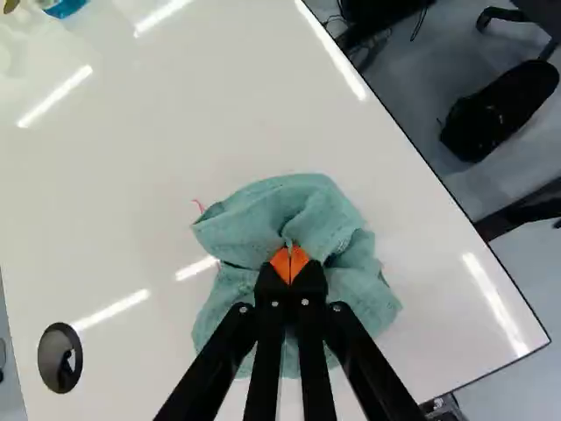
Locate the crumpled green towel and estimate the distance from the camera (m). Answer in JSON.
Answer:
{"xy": [302, 206], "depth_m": 0.181}

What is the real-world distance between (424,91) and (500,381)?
4.153 feet

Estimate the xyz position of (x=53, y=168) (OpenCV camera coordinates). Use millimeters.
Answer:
(-352, -75, 303)

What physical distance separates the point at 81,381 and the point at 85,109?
37.7 cm

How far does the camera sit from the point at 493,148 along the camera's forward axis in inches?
32.03

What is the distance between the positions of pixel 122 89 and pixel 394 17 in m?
1.39

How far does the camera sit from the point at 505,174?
2.837 ft

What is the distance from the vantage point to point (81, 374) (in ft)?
0.80

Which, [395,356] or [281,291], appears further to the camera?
[395,356]

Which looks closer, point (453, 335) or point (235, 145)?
point (453, 335)

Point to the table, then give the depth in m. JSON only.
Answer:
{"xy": [174, 105], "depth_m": 0.280}

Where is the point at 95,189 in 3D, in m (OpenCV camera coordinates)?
(-0.263, -0.039, 0.281)

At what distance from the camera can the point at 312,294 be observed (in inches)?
5.17

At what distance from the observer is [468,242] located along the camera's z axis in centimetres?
19.0

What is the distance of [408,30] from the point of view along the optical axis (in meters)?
1.06

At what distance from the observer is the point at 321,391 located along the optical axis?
8.4cm

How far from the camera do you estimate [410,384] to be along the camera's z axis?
0.583 feet

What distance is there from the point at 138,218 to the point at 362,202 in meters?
0.27

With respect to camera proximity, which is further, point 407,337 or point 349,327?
point 407,337
